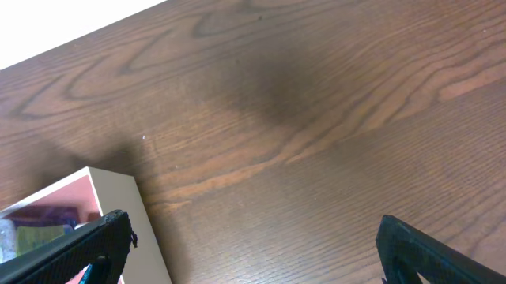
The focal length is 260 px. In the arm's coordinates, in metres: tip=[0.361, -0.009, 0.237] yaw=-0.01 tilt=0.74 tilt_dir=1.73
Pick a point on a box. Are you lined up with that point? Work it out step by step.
Box: pixel (97, 190)
Where the gripper would land if lowered vertically: (280, 224)
Error right in the picture ≈ -0.193 m
Error up in the picture ≈ 0.034 m
Picture right, in the arm's axes = (cos(yaw), sin(yaw)) = (cos(-0.01), sin(-0.01)) = (1.000, -0.010)
Picture up, in the arm's axes = (-sin(yaw), cos(yaw)) = (0.010, 1.000)
Move = error right × picture right + error up × picture up = -0.193 × (1.000, -0.010) + 0.034 × (0.010, 1.000) = (-0.193, 0.036) m
Target = tip + move = (0.361, -0.009) + (-0.193, 0.036) = (0.168, 0.027) m
Distance to move = √((-0.193)² + 0.036²) = 0.196 m
Lined up (within 0.02 m)? 0.196 ≥ 0.02, so no
